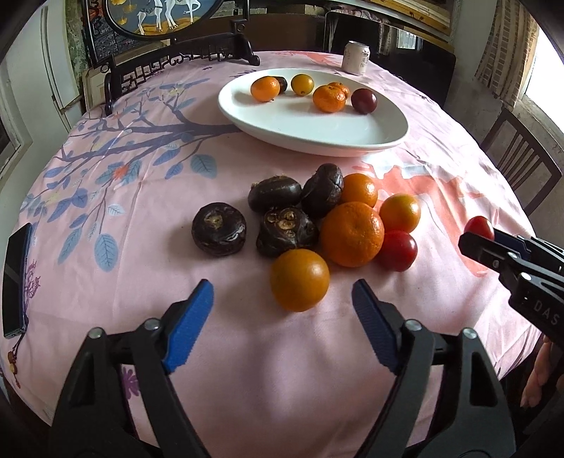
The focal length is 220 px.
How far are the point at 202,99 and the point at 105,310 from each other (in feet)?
1.072

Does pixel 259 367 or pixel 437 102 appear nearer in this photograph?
pixel 259 367

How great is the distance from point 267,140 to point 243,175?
42mm

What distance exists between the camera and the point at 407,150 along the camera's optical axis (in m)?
0.246

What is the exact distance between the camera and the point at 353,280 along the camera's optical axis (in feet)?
0.478

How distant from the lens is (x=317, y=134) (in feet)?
0.776

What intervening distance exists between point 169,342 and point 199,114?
0.985 feet

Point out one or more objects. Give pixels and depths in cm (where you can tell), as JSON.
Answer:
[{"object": "pink tablecloth", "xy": [247, 381], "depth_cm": 10.4}, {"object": "white oval plate", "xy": [310, 136]}, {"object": "small orange citrus", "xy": [300, 280], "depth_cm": 11.6}, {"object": "red tomato", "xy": [397, 251], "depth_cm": 13.6}, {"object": "large mandarin", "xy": [351, 234], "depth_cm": 13.1}]

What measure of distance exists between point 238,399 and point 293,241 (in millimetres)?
109

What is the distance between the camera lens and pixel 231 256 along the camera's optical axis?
0.153 meters

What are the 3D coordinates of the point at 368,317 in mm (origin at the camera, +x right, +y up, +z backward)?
(40, -43, -88)

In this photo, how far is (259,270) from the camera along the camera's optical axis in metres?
0.148

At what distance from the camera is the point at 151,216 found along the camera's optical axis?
169 millimetres

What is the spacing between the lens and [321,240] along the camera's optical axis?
0.143 m

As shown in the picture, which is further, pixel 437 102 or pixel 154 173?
pixel 437 102

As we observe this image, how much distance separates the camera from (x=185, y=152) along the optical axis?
220mm

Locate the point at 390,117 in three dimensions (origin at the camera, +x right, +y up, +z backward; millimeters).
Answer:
(158, 155, -259)

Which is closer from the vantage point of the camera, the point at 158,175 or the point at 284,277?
the point at 284,277
